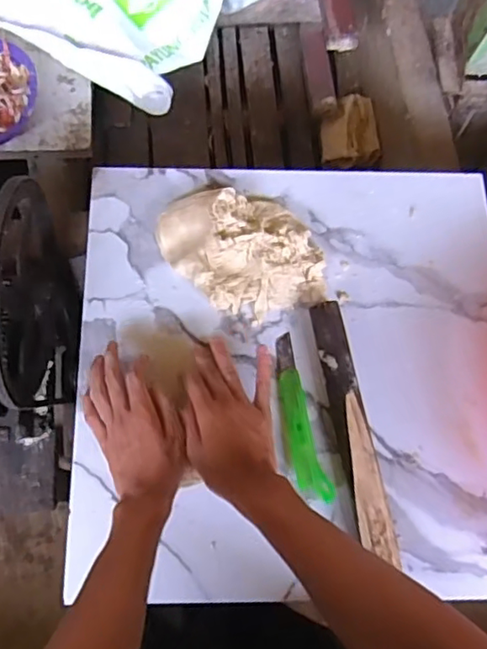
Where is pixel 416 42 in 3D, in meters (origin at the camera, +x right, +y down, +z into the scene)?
(0.328, -0.535, 1.121)

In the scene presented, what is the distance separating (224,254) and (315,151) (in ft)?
2.067

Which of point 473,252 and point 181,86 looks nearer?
point 473,252

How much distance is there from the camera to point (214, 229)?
672 mm

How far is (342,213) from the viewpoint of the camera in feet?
2.427

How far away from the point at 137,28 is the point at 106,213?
46.7 cm

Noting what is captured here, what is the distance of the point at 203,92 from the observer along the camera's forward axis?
1.239m

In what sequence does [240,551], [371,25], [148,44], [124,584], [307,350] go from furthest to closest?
[371,25] → [148,44] → [307,350] → [240,551] → [124,584]

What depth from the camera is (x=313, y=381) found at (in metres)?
0.664

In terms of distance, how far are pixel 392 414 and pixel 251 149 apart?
73.1cm

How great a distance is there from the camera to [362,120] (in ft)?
3.936

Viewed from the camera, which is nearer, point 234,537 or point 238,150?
point 234,537

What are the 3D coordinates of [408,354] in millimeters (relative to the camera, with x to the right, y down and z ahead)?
(192, 35, 694)

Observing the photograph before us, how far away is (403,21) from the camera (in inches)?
44.35

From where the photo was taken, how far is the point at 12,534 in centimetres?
134.3

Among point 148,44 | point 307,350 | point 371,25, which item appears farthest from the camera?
point 371,25

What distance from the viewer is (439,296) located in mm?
715

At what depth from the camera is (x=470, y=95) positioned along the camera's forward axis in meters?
1.066

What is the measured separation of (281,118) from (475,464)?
85.4 cm

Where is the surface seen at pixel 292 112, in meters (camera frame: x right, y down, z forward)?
(0.102, -0.448, 1.237)

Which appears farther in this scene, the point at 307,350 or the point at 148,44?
the point at 148,44

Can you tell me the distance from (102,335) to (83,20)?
61.1 cm

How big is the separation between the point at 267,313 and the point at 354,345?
0.354 ft
